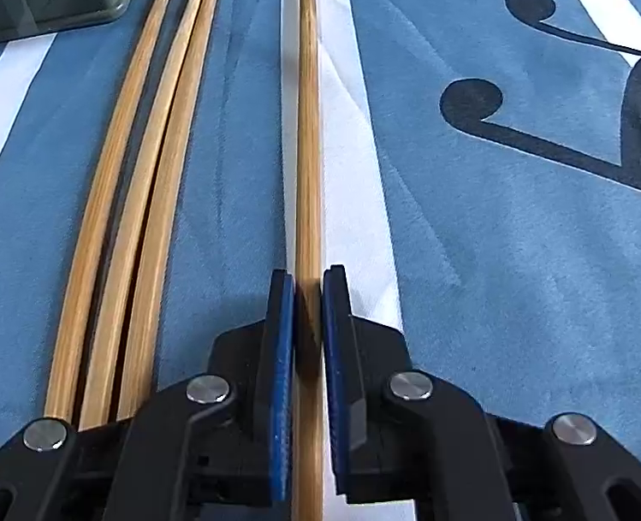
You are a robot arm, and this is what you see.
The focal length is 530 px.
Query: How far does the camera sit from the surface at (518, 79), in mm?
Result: 167
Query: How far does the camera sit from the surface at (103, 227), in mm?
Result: 147
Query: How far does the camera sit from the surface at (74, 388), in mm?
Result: 124
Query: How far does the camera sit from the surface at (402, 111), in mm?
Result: 163
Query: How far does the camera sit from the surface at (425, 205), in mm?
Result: 146
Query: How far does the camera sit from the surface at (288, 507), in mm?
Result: 112
